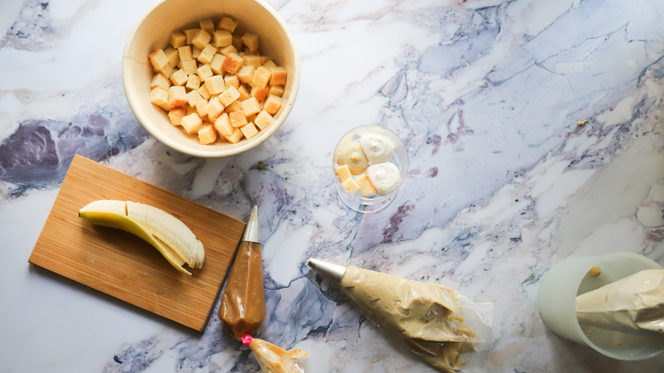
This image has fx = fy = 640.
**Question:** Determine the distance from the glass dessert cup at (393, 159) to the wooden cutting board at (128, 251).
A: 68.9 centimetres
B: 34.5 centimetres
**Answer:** B

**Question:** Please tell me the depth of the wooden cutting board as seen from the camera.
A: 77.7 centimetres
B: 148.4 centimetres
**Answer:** A

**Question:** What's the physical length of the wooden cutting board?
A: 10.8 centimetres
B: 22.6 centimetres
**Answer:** B

